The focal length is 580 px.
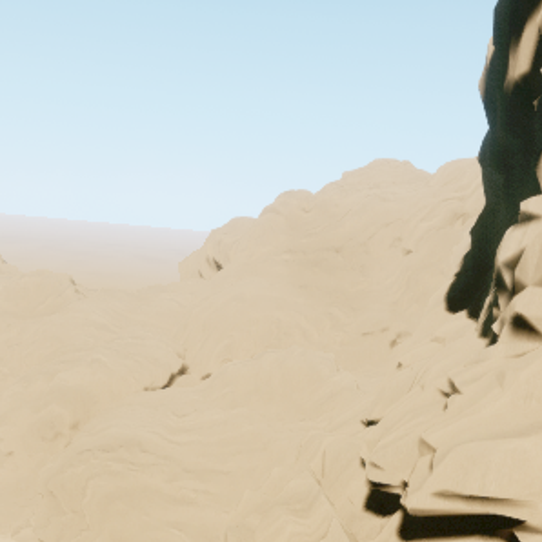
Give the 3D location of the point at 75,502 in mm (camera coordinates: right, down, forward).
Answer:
(-11170, 13248, 30959)

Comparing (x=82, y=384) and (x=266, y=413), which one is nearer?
(x=266, y=413)

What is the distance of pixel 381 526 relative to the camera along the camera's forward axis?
12.2m

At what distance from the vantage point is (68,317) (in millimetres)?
46661

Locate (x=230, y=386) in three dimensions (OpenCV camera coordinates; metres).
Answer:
(-2.57, 7.36, 35.41)

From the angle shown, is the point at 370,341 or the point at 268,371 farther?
the point at 370,341

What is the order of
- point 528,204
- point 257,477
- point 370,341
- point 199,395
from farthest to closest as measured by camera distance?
1. point 370,341
2. point 199,395
3. point 257,477
4. point 528,204

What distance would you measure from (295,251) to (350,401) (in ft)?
60.9

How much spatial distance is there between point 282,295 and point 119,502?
19730 millimetres

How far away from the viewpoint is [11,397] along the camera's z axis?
3933cm

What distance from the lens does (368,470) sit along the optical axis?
11.3 m

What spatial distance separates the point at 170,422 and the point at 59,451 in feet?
27.0

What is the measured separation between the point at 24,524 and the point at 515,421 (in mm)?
35972

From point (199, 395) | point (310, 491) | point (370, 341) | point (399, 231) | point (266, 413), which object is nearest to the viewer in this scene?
point (310, 491)

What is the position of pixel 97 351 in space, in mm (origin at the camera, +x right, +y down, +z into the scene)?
(-12003, 5791, 39467)

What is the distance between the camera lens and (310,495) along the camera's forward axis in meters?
12.5

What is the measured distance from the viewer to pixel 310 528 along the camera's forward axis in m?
11.9

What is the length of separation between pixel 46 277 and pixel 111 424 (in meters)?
22.7

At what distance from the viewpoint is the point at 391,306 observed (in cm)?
4282

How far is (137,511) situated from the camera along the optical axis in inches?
1143

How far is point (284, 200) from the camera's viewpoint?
5132 cm

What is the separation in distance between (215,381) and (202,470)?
22.7 feet

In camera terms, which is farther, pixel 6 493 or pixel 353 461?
pixel 6 493
